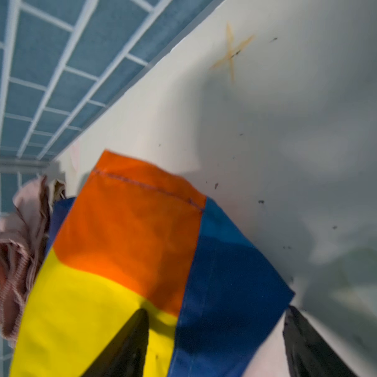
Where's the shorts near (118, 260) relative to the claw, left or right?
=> left
